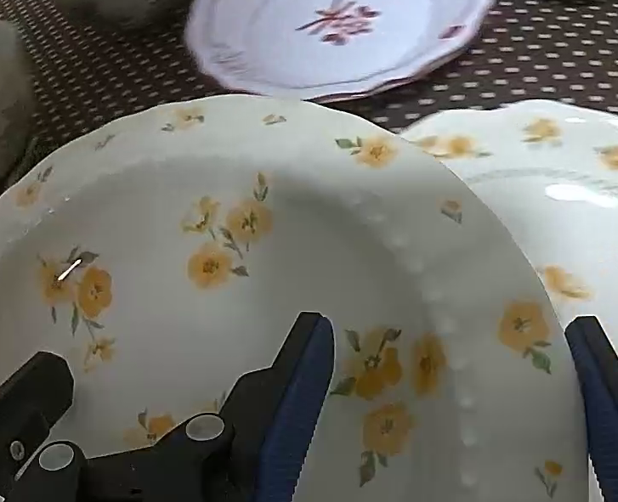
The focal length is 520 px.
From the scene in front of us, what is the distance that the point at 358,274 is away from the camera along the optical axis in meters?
0.132

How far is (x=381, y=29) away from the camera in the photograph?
279 mm

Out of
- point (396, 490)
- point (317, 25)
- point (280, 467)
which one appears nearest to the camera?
point (280, 467)

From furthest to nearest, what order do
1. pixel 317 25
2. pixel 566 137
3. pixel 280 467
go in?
pixel 317 25 > pixel 566 137 > pixel 280 467

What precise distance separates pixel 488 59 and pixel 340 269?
0.188 metres

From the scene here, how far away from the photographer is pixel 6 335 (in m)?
0.154

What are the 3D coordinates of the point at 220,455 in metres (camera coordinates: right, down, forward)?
(-0.016, 0.033, 0.080)

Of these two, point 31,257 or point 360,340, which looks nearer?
point 360,340

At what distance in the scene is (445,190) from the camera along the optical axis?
0.125 m

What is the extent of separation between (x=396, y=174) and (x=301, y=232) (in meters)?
0.031

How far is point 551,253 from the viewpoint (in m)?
0.196

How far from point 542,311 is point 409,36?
0.215 metres

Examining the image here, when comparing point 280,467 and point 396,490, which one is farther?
point 396,490

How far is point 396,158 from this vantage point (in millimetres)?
134

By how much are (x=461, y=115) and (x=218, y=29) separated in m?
0.160

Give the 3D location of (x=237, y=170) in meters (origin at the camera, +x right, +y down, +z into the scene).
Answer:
(-0.021, -0.023, 0.152)

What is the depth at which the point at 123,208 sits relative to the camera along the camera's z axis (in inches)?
6.38

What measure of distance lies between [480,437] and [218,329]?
8.3 centimetres

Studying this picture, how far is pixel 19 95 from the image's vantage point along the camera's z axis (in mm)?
264

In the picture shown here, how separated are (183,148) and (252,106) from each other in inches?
0.99

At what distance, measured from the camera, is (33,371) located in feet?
0.432

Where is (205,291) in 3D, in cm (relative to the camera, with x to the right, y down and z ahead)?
(-3.2, 1.3, 15.8)

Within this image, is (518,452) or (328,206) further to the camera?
(328,206)
